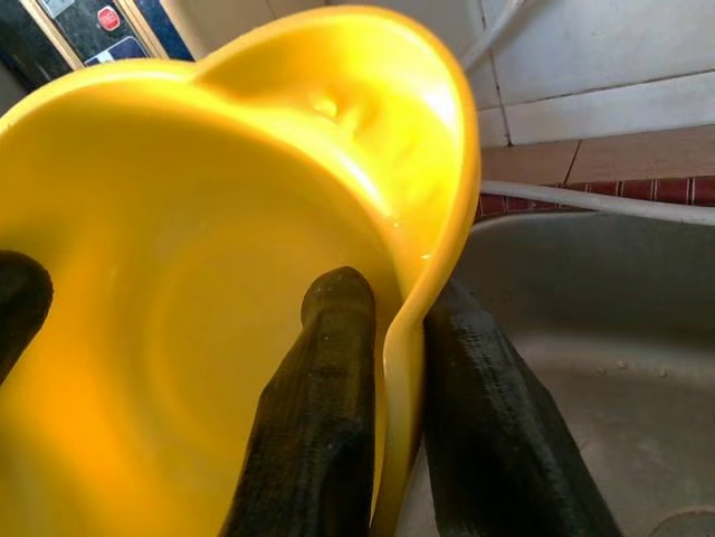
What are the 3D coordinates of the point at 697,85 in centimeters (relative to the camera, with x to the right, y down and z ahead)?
(22.6, -11.6, 29.5)

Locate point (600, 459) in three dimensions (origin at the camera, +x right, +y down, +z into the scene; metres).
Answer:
(0.181, 0.147, 0.329)

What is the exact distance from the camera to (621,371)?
35.4 centimetres

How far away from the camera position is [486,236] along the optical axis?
33.8 centimetres

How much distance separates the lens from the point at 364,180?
0.268 ft

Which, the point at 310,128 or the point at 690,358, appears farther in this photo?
the point at 690,358

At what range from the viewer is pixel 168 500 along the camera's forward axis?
129mm

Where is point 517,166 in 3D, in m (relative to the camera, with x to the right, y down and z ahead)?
(0.129, -0.077, 0.360)

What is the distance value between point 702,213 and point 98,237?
306 mm

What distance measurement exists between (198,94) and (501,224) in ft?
0.937

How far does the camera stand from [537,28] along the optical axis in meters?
0.317

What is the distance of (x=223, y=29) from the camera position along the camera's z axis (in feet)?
0.895

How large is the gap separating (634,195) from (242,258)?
0.884ft

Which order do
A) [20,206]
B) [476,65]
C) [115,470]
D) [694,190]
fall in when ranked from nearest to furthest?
1. [20,206]
2. [115,470]
3. [694,190]
4. [476,65]

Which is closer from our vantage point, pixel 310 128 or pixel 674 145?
pixel 310 128

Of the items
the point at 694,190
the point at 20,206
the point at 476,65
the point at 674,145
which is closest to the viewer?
the point at 20,206

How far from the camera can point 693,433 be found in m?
0.316

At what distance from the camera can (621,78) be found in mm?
313

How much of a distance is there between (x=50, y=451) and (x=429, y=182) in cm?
13.1

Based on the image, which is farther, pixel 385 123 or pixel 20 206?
pixel 20 206

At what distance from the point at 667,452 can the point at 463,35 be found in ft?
1.122

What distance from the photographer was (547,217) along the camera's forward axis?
0.311 m

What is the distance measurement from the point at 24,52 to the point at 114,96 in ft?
1.114
